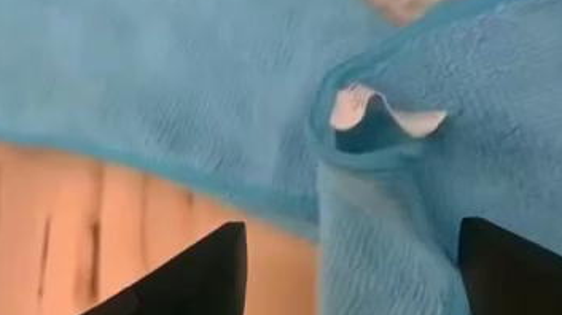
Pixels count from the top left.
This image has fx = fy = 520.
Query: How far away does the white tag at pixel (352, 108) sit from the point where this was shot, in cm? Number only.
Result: 13
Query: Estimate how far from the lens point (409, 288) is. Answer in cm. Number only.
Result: 12
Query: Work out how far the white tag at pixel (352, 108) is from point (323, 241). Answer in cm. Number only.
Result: 3
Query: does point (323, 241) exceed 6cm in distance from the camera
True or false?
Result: True.
